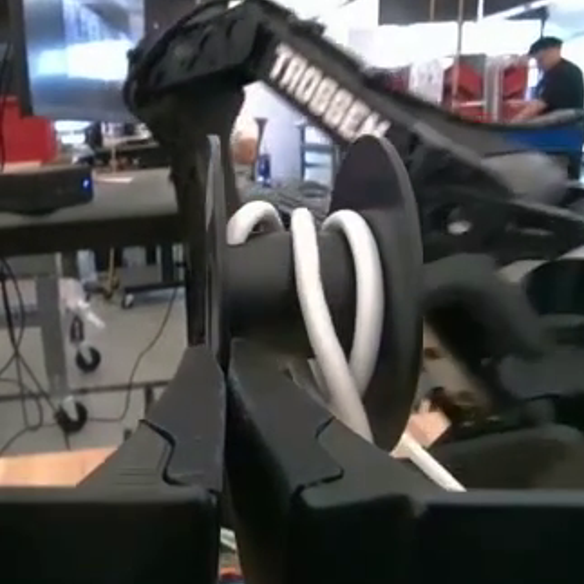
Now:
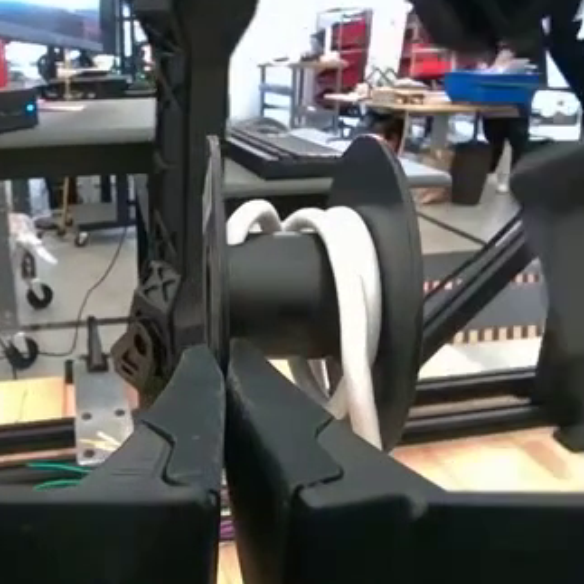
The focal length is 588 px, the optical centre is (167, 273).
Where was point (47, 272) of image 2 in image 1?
[95, 335]
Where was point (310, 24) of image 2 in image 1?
hidden
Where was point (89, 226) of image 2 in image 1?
[135, 289]
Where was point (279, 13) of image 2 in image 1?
hidden
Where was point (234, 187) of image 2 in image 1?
hidden
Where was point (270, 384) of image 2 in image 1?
on the gripper
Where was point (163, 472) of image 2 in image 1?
on the gripper
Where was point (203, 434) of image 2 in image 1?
on the gripper
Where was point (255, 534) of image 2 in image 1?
on the gripper
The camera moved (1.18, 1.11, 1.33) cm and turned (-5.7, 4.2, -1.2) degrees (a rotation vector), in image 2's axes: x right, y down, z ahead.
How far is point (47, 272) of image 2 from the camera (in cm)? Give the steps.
Match in image 1: (95, 335)
Lens distortion: small
Without the rotation = (95, 335) rotated by (5.7, -4.2, 1.2) degrees = (51, 275)
Disparity in x = 51 − 47 = 4 px, too small to triangulate
Estimated depth ≈ 303.2 cm
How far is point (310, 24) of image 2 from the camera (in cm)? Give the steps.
Match in image 1: hidden, so can't triangulate
Estimated depth ≈ 487.3 cm
